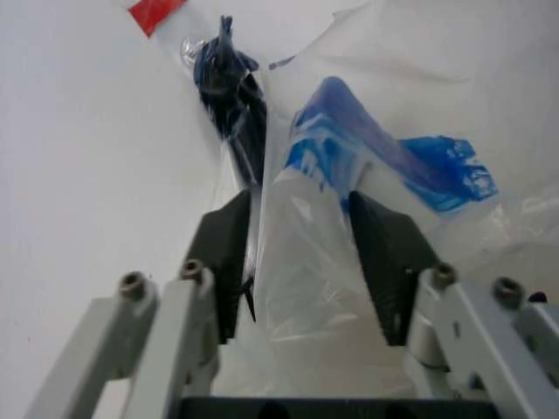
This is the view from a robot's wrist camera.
- The point at <239, 381> and the point at <120, 62>: distance? (in mm) Leave out the unit.
= 223
- What depth would a depth sensor at the camera report for the point at <239, 381>? (in mm) Leave out the unit.
= 218
- From this vantage point, how far off is the point at <120, 62>? (in mm) Leave out the unit.
= 242
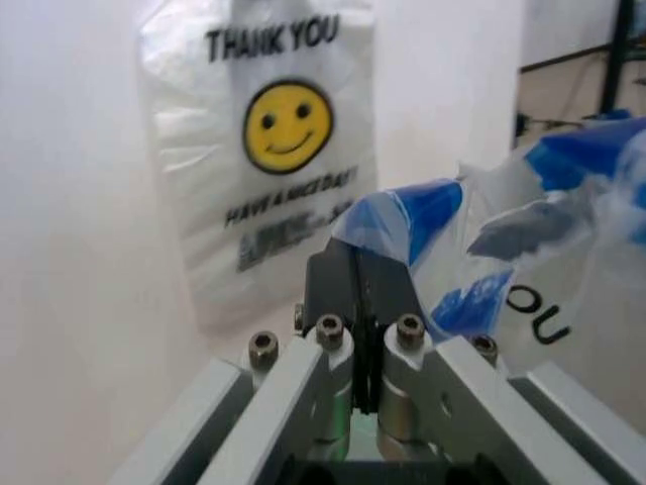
- The point at <194, 197> and the point at <142, 63>: distance? (in mm) Leave out the unit.
= 115
- What depth would a depth sensor at the camera report for the point at <22, 122>? (in mm) Leave out the unit.
= 312
- From this vantage point, how far off is the point at <134, 135>? (in mm) Leave out the unit.
= 357
